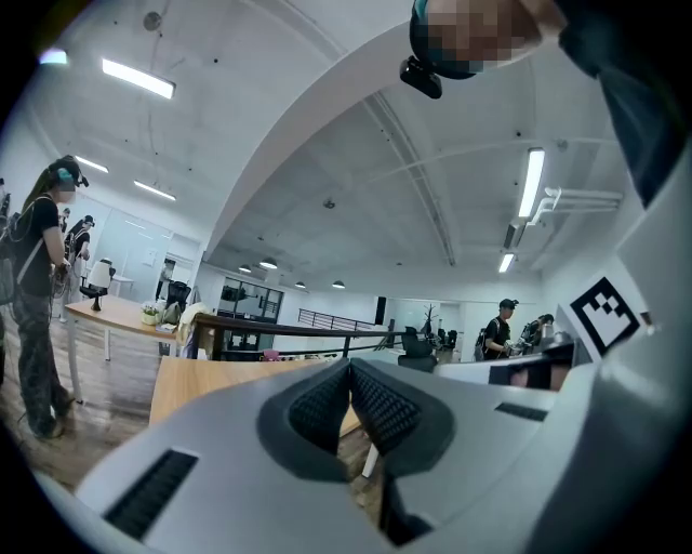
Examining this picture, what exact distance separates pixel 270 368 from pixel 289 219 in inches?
160.05

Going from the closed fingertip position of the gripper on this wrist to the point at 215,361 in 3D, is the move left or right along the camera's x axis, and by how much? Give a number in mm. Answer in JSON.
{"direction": "left", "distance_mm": 796}

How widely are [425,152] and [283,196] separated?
2.968 metres

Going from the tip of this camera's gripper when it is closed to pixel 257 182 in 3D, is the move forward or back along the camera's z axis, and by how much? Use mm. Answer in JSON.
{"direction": "forward", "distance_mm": 1117}

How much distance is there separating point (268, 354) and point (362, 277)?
5.133 m

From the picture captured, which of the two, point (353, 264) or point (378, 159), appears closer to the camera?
point (378, 159)

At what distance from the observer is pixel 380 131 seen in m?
1.768

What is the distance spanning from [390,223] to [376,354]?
3.052 metres

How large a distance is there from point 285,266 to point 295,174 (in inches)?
181.91

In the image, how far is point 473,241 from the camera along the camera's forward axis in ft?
11.886

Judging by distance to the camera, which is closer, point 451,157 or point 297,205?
point 451,157

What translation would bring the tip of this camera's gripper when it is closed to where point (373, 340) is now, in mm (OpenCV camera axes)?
(959, 2144, 5305)

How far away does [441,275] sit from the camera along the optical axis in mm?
4983

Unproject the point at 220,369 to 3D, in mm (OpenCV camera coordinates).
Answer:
(-699, 514, 702)

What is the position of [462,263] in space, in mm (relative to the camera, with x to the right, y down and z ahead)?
(3872, -461, 4742)

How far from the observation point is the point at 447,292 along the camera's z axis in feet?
15.770

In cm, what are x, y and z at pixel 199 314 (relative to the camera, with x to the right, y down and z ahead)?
(-93.2, 23.6, 82.0)

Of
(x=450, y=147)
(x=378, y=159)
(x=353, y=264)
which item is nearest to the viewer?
(x=450, y=147)

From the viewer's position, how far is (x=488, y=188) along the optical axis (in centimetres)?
202.9

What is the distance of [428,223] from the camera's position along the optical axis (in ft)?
11.413

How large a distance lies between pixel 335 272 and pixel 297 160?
4.591 m

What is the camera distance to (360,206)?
341.1 cm

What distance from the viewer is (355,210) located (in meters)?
3.595

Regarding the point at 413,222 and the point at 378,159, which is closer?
the point at 378,159

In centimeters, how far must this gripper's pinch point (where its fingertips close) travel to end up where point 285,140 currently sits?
121.5

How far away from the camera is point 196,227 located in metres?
3.727

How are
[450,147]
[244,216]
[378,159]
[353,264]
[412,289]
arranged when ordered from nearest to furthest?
[450,147] → [378,159] → [244,216] → [412,289] → [353,264]
